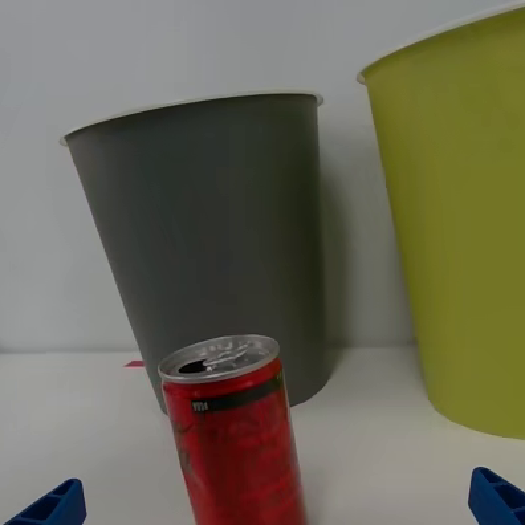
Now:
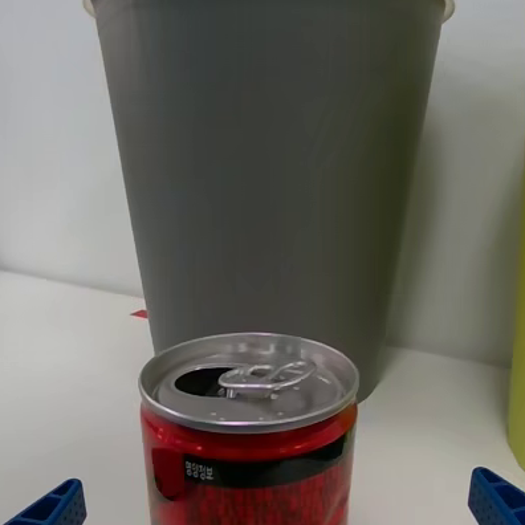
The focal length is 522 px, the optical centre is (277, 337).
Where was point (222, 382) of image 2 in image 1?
[204, 364]
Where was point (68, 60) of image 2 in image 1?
[36, 168]
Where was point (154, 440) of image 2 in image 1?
[173, 398]
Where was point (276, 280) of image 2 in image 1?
[234, 310]
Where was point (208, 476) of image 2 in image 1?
[205, 407]
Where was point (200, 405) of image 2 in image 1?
[195, 374]
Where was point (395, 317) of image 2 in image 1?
[338, 325]
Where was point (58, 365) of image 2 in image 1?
[75, 413]
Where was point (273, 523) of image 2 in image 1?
[244, 428]
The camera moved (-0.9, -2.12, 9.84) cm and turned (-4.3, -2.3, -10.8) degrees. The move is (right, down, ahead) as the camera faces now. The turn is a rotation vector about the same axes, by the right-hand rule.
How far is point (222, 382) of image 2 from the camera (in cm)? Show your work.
Match in image 1: (204, 364)
Lens distortion: small
Corrected for the turn = (204, 364) rotated by (4.3, 2.3, 10.8) degrees = (225, 313)
Parallax in y = 313 - 382 = -69 px
Pixels from centre = 313 - 337 = -24 px
Depth = (focal length * move down - pixels from centre * move ahead) / parallax = (522 * (-2.12) - (-24) * 9.84) / (-69) = (-1106.64 - (-236.16)) / (-69) = -870.48 / (-69) = 12.6 cm
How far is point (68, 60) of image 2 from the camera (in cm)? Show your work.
Match in image 1: (36, 168)
Lens distortion: small
Corrected for the turn = (36, 168) rotated by (4.3, 2.3, 10.8) degrees = (94, 86)
Parallax in x = 94 - 68 = 26 px
Pixels from centre = 94 - 277 = -183 px
Depth = (focal length * move right - pixels from centre * move ahead) / parallax = (522 * (-0.9) - (-183) * 9.84) / 26 = (-469.8 - (-1800.72)) / 26 = 1330.92 / 26 = 51.2 cm
